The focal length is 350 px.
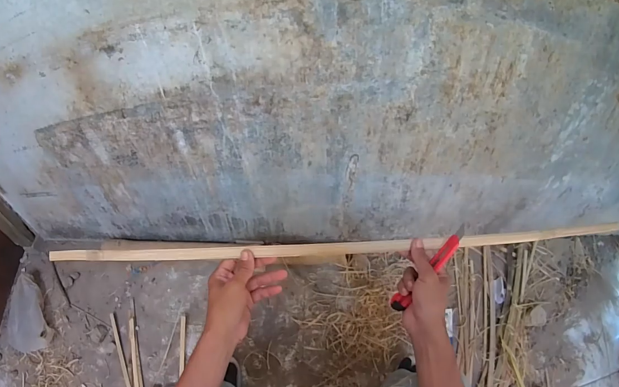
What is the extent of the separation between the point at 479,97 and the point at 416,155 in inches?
8.84

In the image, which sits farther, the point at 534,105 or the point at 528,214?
the point at 528,214

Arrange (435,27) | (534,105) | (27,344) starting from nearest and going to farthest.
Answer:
1. (435,27)
2. (534,105)
3. (27,344)

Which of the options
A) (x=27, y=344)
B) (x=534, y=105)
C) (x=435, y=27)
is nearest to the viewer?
(x=435, y=27)

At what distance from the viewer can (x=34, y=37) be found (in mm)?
505

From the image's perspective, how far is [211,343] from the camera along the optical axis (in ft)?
1.302

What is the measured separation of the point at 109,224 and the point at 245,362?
2.141ft

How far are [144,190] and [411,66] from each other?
2.532 feet

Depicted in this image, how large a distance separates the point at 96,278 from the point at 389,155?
103.7cm

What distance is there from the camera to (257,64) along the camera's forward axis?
64.6cm

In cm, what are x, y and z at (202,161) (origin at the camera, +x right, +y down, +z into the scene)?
(-27.0, -8.3, 84.4)

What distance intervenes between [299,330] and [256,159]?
0.496m

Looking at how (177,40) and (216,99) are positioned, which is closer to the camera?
(177,40)

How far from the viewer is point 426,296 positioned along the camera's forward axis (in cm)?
42.6

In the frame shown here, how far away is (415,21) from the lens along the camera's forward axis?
0.574 meters

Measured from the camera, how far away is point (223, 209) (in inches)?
39.37

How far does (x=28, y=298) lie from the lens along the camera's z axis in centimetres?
86.4

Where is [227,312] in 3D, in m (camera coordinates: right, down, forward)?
(-0.105, 0.154, 0.418)

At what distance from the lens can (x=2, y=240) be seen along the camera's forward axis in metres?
0.917

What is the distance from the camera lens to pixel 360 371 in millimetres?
859

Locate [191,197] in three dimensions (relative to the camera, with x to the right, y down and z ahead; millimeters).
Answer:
(-338, 7, 948)

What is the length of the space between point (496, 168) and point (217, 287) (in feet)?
2.640
